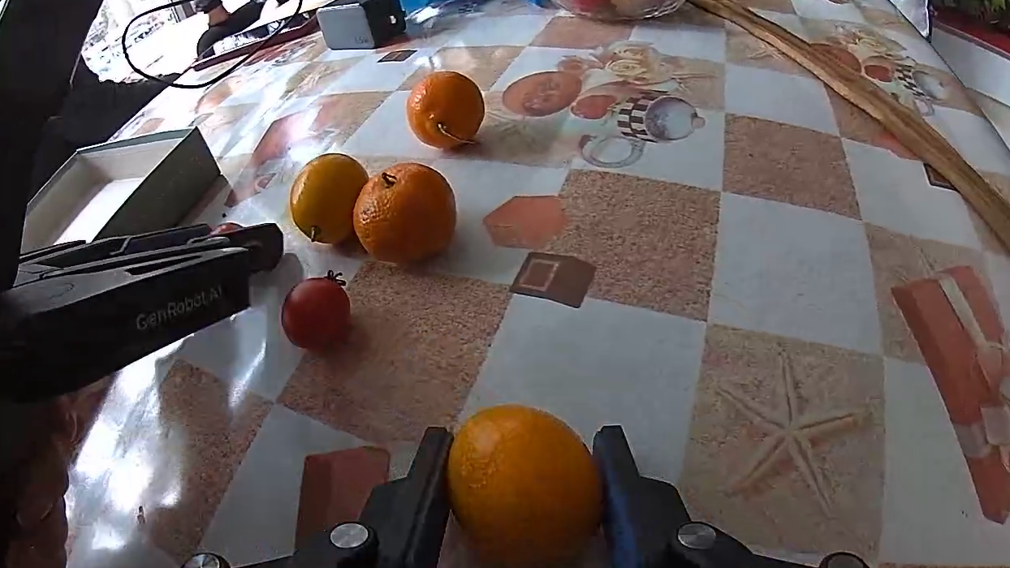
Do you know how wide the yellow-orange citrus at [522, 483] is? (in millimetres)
I'd estimate 31 millimetres.
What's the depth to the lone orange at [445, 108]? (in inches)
It's 8.0 inches away.
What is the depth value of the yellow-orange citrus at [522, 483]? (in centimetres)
About 9.3 centimetres.
